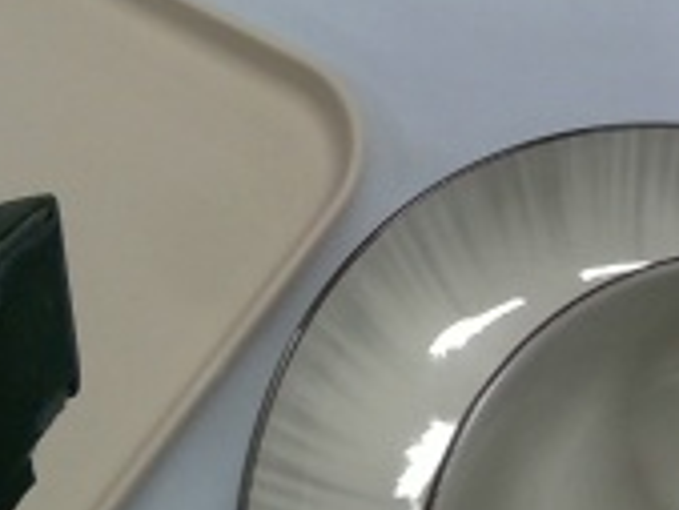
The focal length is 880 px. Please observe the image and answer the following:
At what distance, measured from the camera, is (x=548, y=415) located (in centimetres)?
15.3

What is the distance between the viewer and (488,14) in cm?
25.7

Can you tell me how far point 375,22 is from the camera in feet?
0.849

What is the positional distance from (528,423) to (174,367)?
9.6 centimetres

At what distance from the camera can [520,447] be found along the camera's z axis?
0.153 metres

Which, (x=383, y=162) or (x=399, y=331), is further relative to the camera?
(x=383, y=162)

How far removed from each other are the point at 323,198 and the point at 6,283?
15.4cm

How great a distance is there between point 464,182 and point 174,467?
0.091 meters

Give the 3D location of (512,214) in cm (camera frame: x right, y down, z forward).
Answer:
(4.1, -1.0, 20.4)

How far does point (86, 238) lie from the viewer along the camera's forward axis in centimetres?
23.1

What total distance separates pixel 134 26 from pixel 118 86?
2.2 centimetres

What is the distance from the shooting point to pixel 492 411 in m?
0.132

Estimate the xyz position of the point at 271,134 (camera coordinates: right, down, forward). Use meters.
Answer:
(-0.018, -0.033, 0.240)

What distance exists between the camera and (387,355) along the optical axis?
19.8cm

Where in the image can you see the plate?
(379, 355)

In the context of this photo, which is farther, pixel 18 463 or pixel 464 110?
pixel 464 110

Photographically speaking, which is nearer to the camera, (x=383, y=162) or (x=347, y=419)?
(x=347, y=419)

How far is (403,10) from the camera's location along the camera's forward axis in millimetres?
260
